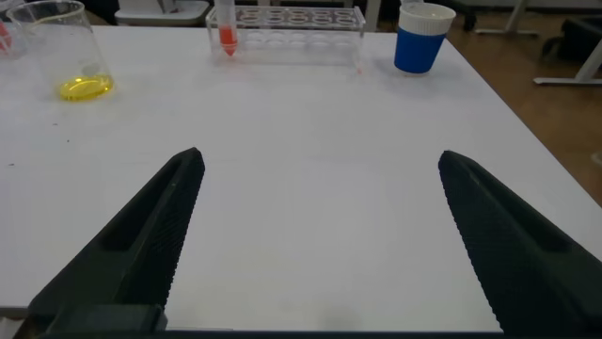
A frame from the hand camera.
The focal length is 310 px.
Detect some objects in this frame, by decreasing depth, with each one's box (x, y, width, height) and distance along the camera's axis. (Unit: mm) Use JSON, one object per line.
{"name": "plastic centrifuge tube", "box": [215, 0, 22, 56], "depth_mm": 454}
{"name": "blue and white cup", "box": [394, 3, 62, 71], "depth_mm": 425}
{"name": "glass beaker", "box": [7, 0, 107, 101], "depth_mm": 355}

